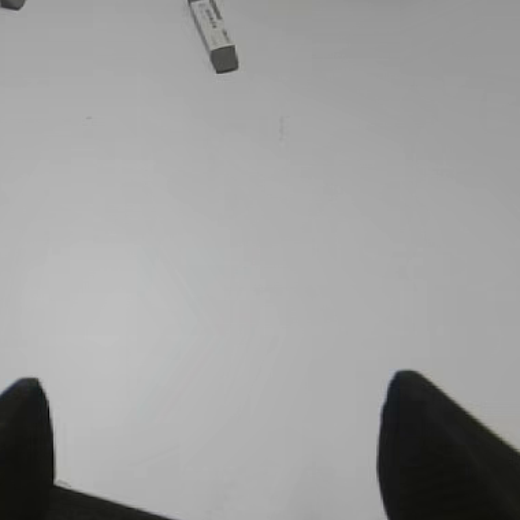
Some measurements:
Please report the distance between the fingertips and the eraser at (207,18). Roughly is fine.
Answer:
37 cm.
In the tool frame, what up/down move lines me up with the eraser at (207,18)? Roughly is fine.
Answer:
5 cm up.
